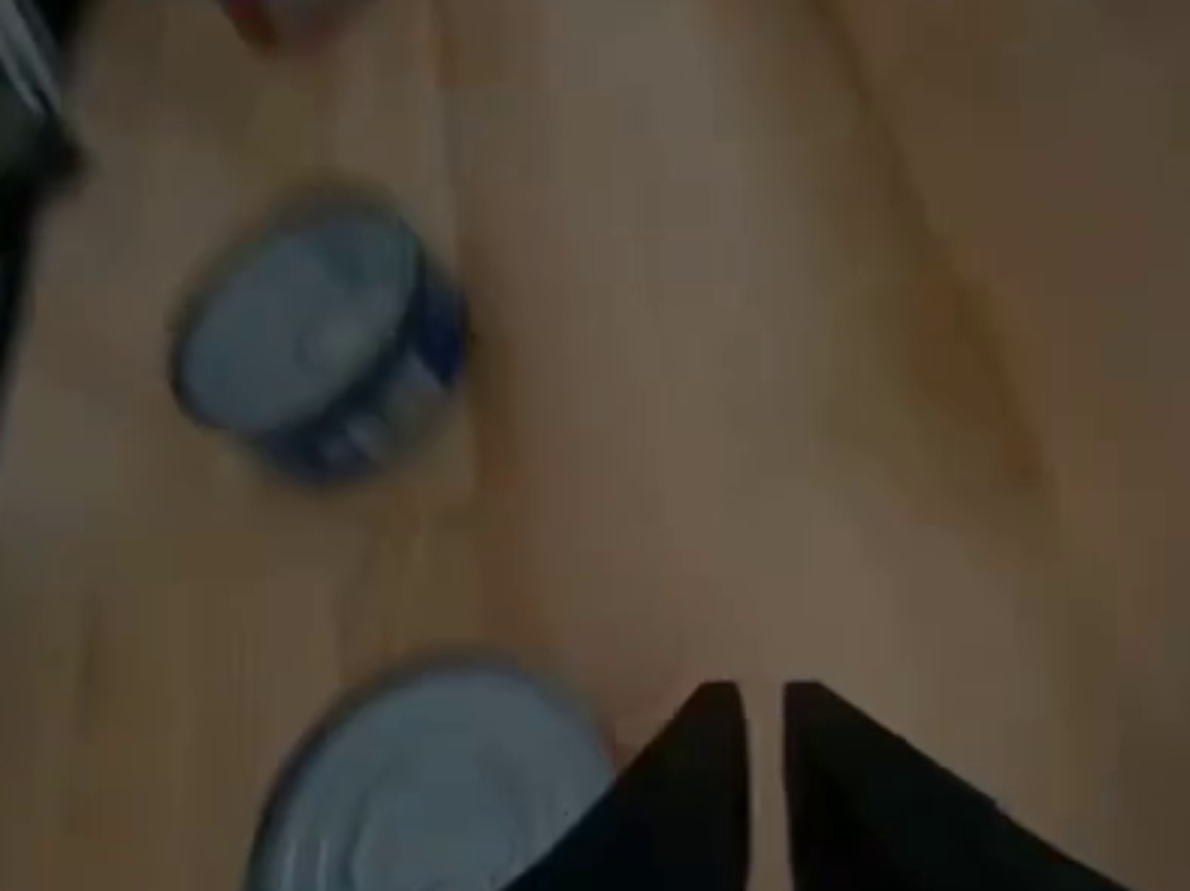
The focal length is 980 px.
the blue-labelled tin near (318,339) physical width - 73mm
